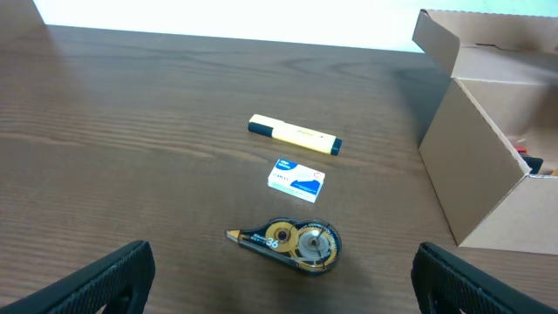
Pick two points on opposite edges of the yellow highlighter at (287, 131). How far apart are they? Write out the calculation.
Actual size ~ 11.4 cm
Endpoints: (250, 121), (339, 147)
Size in pixels = sqrt((339 - 250)**2 + (147 - 121)**2) = 93 px
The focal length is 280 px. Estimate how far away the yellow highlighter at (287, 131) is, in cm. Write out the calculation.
Distance = focal length * actual size / size in pixels = 280 * 11.4 / 93 = 34.3 cm
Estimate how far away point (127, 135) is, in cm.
34.8
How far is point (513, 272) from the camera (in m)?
0.242
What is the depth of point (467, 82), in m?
0.286
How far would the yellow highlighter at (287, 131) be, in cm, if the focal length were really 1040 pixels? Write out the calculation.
Distance = focal length * actual size / size in pixels = 1040 * 11.4 / 93 = 127.5 cm
